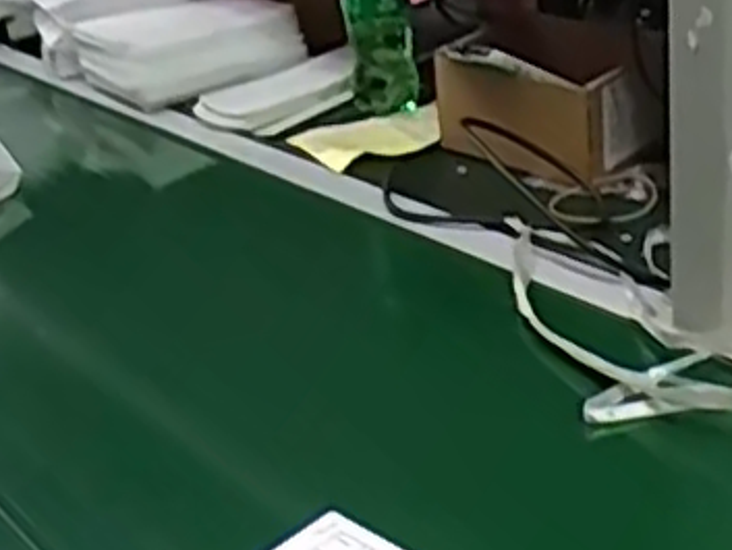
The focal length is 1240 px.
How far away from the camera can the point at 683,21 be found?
0.628m

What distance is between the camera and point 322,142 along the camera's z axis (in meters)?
1.098

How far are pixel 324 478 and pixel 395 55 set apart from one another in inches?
36.38

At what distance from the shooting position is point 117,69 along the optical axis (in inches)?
48.98

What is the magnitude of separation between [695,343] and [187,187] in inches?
31.10

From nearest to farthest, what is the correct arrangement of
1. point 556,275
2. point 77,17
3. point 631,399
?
point 631,399
point 556,275
point 77,17

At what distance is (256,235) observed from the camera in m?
1.537

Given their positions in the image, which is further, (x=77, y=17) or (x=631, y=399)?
(x=77, y=17)

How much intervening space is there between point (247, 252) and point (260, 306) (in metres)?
0.115

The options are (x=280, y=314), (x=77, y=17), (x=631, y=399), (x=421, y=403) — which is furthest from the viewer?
(x=421, y=403)

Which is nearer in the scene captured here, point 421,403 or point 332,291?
point 332,291

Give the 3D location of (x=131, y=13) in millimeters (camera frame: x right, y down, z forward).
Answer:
(-236, -264, 1262)

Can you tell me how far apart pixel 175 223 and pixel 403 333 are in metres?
0.392

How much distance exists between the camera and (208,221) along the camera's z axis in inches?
57.04

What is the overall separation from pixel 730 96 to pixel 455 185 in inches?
15.85

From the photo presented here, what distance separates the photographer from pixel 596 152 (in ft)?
3.073

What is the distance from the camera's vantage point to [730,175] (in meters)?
0.654

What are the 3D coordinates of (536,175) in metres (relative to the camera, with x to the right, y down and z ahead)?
(0.130, -0.076, 0.940)

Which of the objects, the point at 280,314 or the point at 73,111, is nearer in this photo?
the point at 73,111

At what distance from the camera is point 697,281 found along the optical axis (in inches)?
26.64

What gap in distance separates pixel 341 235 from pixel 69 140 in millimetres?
390

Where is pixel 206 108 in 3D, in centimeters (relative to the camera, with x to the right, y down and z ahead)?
(-15.1, -15.7, 117.9)

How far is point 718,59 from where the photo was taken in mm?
624
